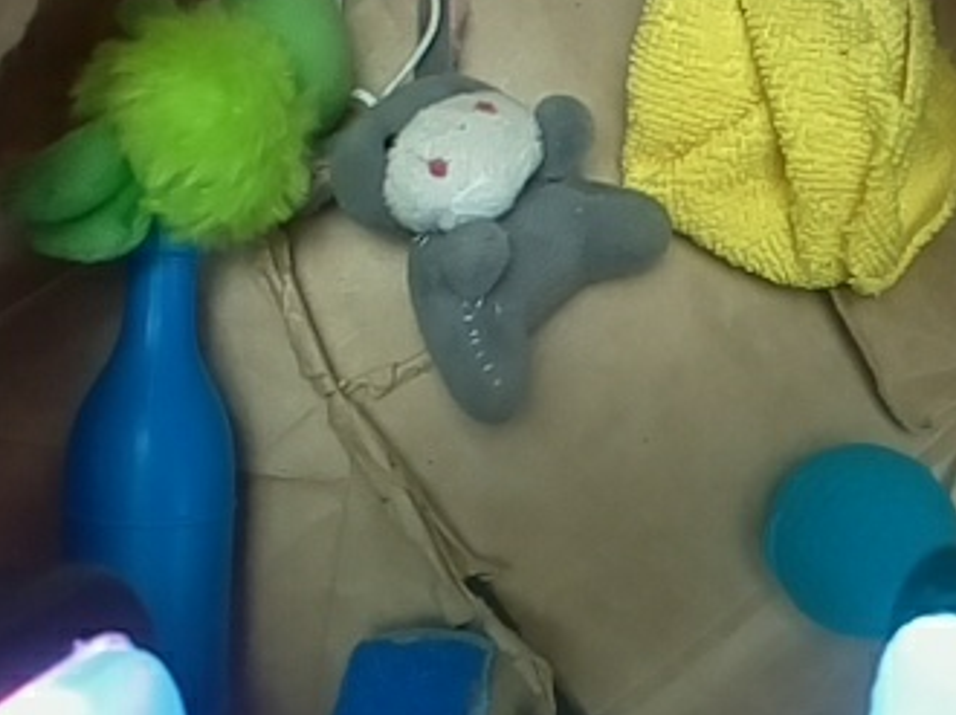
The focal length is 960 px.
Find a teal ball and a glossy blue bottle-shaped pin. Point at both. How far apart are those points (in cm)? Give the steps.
Teal ball: at (858, 528), depth ~ 19.1 cm
Glossy blue bottle-shaped pin: at (154, 467), depth ~ 17.8 cm
Gap in the image plane ~ 13.8 cm
Depth gap = 19.1 - 17.8 = 1.3 cm
Total distance = sqrt(gap in the image plane**2 + depth gap**2) = sqrt(13.8**2 + 1.3**2) = 13.9 cm
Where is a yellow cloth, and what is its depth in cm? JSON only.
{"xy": [806, 94], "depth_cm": 18.4}
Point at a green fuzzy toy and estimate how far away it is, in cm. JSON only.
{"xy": [201, 123], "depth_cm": 15.9}
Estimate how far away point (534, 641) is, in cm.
21.5
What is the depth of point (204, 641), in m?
0.184
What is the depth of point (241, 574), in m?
0.206
